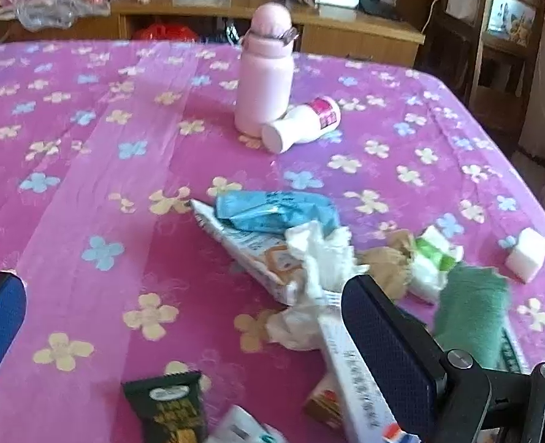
Prompt: Which is closest to the camera between point (500,211) and the blue packet at (269,210)?
Response: The blue packet at (269,210).

Prompt: Please identify which of the green cloth and point (284,150) is nearest the camera.
Response: The green cloth.

Prompt: Point to a pink bottle, then give the depth in cm.
Response: (266,69), 42 centimetres

